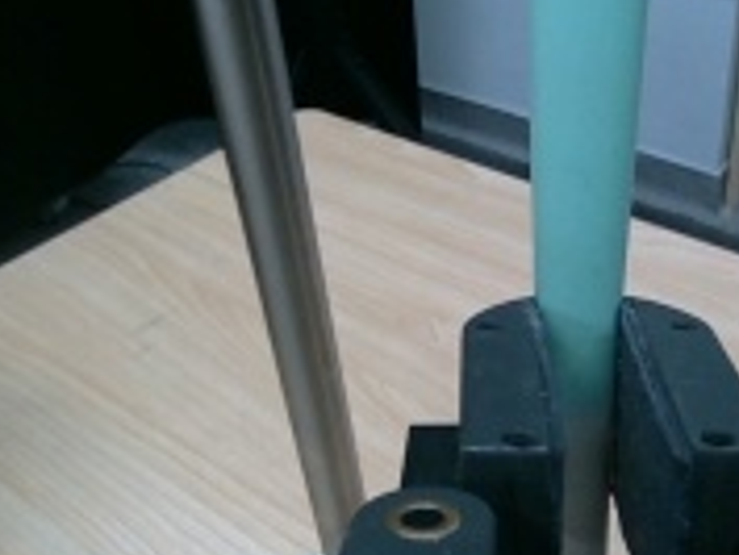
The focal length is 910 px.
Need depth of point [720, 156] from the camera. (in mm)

1644 mm

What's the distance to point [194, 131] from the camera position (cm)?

188.8 cm

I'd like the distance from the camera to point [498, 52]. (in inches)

74.4 in

